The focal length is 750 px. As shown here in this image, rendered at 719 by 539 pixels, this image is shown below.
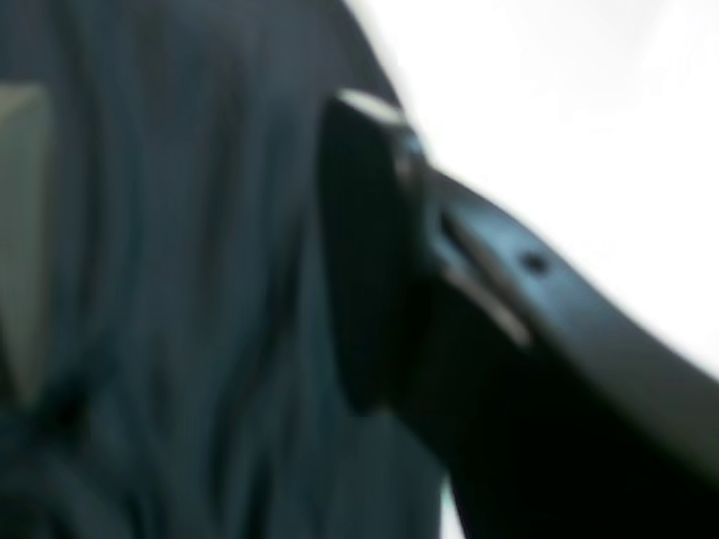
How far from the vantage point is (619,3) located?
32.5 cm

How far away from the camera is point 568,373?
72 millimetres

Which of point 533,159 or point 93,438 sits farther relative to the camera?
point 533,159

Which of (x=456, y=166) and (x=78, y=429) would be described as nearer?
(x=78, y=429)

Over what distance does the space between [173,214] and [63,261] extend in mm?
36

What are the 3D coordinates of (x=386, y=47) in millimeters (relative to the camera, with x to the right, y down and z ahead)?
(9, -80, 273)

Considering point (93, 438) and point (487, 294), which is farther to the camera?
point (93, 438)

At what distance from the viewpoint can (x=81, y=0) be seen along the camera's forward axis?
23.3cm

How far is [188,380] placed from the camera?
8.11 inches

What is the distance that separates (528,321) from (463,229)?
1.6 centimetres

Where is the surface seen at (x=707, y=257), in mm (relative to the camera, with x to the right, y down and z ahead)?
(115, -6, 291)

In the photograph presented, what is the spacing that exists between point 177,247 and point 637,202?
0.537 feet

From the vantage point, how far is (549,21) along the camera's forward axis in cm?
30.7

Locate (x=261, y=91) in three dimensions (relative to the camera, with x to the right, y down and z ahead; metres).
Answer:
(-0.032, -0.059, 0.247)

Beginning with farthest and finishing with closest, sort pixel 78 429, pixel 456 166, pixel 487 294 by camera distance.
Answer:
1. pixel 456 166
2. pixel 78 429
3. pixel 487 294

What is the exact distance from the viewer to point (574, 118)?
29.3 cm

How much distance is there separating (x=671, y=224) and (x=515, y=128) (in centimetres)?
6.2

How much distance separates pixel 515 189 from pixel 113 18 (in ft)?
0.483

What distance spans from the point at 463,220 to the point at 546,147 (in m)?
0.203

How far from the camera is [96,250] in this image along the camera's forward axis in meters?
0.207

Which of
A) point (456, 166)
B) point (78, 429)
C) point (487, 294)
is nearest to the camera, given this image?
point (487, 294)

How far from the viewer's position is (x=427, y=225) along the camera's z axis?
90 mm

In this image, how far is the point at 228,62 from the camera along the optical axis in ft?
0.806
